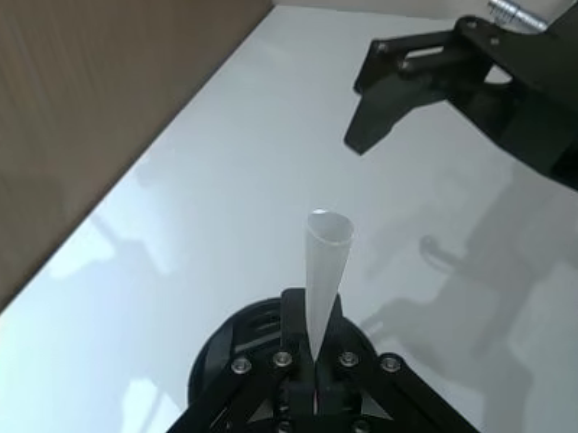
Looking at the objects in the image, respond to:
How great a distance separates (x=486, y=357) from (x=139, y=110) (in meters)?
0.378

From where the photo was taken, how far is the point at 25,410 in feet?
1.260

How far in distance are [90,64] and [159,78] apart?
0.375ft

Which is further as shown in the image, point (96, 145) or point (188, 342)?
point (96, 145)

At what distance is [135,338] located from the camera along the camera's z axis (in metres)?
0.421

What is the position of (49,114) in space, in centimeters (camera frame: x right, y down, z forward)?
(-18.4, -7.8, 43.2)

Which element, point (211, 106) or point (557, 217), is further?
point (211, 106)

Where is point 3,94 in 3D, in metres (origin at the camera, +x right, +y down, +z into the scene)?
(-0.196, -0.084, 0.384)

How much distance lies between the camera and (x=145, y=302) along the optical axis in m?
0.444

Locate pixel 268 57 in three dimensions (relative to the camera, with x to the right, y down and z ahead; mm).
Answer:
(-27, -209, 734)

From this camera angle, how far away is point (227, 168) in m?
0.562

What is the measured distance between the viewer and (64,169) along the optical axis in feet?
1.519

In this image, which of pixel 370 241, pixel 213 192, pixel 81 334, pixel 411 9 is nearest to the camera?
pixel 81 334

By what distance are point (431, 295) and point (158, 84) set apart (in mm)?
337

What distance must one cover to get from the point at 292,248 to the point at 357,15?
45.7 centimetres

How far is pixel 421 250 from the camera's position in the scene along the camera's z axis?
1.523ft

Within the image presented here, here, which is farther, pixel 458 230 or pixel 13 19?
pixel 458 230

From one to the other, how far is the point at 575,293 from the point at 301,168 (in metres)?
0.261

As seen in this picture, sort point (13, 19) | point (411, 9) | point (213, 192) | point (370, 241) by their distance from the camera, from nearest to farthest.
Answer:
point (13, 19) < point (370, 241) < point (213, 192) < point (411, 9)

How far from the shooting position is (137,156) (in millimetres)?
567

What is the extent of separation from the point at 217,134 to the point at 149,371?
28.5 cm

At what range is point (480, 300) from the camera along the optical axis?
42.6cm

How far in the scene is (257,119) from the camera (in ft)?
2.045
